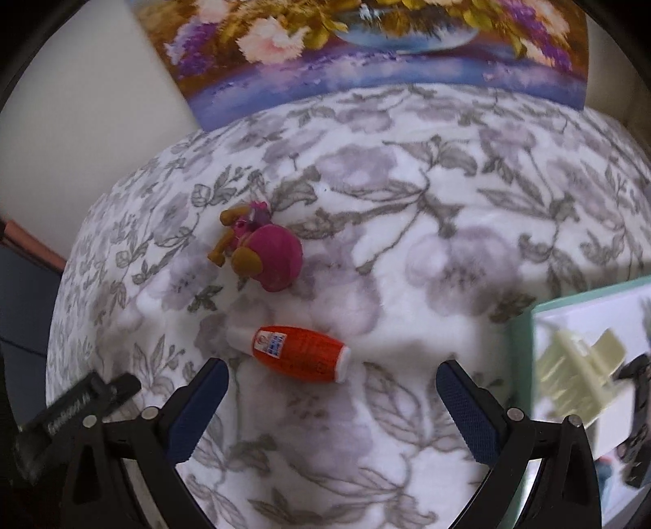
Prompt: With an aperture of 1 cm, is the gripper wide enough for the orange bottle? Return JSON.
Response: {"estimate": false}

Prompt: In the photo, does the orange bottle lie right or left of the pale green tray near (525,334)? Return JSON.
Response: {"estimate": "left"}

